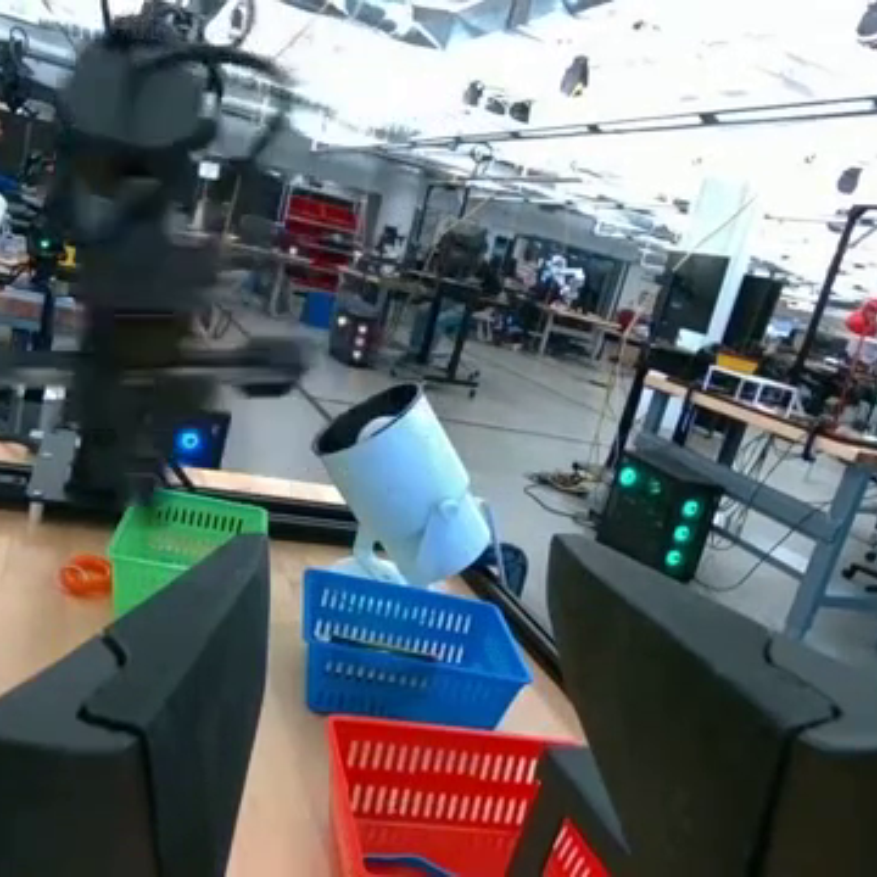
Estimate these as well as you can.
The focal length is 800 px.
the red basket at (432,783) forward separation from the gripper tips along the approach axis ... 24 centimeters
finger alignment to the blue basket at (454,683) ... right: 6 centimeters, down: 28 centimeters
the red basket at (432,783) left or right of hand ... right
Own-frame vertical TCP shift toward the red basket at (432,783) ... down
